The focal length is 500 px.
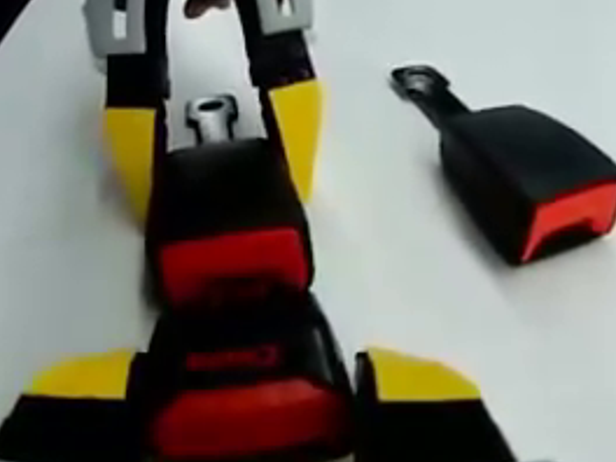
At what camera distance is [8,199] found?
207 mm

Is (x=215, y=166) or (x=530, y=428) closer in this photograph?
(x=530, y=428)

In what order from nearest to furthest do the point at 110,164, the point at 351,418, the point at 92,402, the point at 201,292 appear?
the point at 92,402 < the point at 351,418 < the point at 201,292 < the point at 110,164

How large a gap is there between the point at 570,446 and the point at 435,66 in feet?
0.763

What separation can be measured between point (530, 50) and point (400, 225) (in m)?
0.199

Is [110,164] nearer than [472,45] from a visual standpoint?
Yes

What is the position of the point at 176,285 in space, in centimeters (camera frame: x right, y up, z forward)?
(-3.7, -1.6, 13.6)

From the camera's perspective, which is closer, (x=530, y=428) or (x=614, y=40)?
(x=530, y=428)

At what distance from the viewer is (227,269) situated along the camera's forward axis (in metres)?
0.137

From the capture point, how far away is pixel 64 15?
45.0 cm

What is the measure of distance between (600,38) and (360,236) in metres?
0.280

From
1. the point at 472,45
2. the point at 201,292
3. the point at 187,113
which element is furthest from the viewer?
the point at 472,45

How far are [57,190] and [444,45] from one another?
0.255m

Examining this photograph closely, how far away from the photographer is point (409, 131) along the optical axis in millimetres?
230

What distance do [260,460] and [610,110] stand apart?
24.6 cm

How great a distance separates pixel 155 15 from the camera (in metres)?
0.182

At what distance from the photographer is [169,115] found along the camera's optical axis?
0.256m

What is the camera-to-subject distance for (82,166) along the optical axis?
22.4 cm

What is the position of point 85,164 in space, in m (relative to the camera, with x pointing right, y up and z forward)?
(-0.111, 0.031, 0.227)

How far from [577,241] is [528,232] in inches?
1.10

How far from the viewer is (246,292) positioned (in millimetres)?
135

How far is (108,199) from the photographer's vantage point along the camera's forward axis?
0.668 ft

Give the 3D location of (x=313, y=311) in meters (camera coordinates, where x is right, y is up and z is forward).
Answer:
(0.002, -0.021, 0.130)
